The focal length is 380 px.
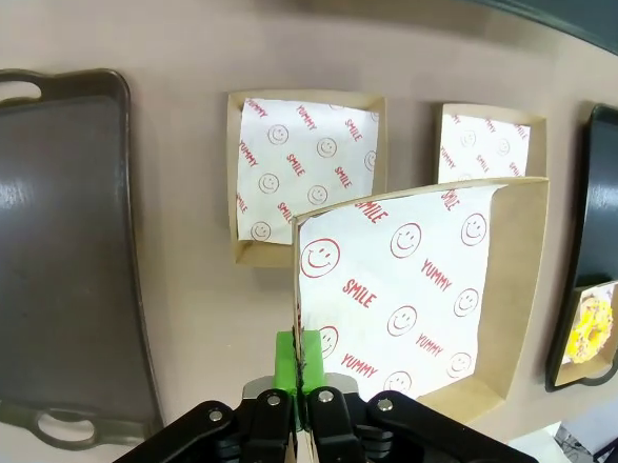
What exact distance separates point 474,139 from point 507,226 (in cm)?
20.8

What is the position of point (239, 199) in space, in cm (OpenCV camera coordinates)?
(-6.2, -2.9, 33.5)

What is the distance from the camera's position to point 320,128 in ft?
1.088

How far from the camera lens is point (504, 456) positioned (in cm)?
6.9

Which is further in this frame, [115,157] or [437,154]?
[437,154]

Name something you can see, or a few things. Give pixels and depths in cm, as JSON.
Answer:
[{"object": "box", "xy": [424, 280], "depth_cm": 16.9}]

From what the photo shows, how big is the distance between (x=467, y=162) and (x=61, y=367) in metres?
0.485

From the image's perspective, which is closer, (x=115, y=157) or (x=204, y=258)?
(x=115, y=157)

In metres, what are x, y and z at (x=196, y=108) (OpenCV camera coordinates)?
(-0.099, -0.107, 0.313)

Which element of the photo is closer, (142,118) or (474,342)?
(474,342)

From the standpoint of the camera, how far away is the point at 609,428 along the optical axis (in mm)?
1313

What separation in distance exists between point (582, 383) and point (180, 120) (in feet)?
2.103

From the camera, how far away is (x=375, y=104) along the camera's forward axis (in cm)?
31.9

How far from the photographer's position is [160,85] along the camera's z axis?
11.94 inches

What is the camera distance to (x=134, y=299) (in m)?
0.334

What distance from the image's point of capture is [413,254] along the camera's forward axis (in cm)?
16.2

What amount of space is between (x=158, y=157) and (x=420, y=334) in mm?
262

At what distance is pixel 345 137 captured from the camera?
0.335 m
